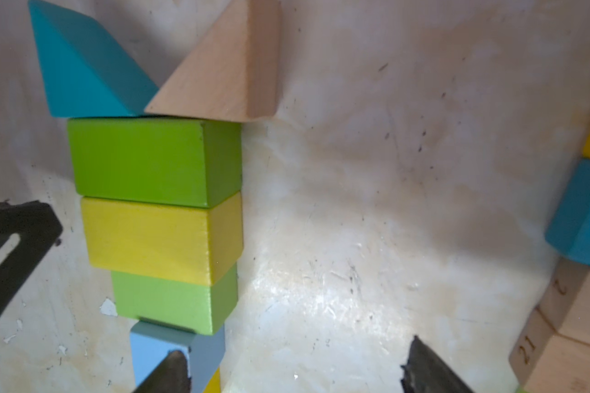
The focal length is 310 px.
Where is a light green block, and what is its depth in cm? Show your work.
Pixel: (194, 307)
Edge pixels: (116, 305), (236, 299)
Size in the image = sqrt((236 - 116)^2 + (305 - 299)^2) = 120 px
Physical size: about 5.4 cm
Distance from the camera = focal length * physical size / size in the image = 310 * 5.4 / 120 = 13.9 cm
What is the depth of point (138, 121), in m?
0.112
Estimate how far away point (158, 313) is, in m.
0.134
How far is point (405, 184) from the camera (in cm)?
12.0
